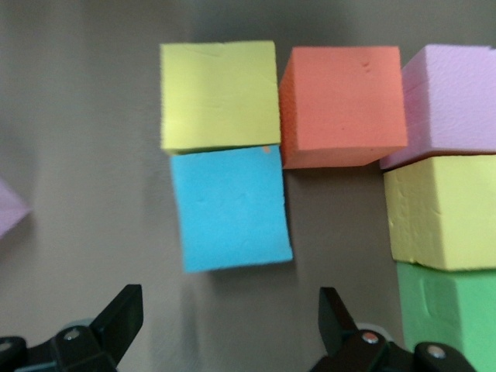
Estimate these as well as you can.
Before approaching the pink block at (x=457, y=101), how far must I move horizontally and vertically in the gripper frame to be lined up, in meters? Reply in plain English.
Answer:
To line the gripper up with the pink block at (x=457, y=101) in its own frame, it should move 0.124 meters to the right and 0.110 meters up.
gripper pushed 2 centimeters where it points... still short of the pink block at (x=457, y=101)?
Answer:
nope
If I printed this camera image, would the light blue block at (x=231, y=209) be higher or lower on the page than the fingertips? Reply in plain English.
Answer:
In the camera image, the light blue block at (x=231, y=209) appears higher than the fingertips.
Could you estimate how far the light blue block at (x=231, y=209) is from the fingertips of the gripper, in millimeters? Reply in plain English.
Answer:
The gap from the gripper tips to the light blue block at (x=231, y=209) is around 52 millimeters.
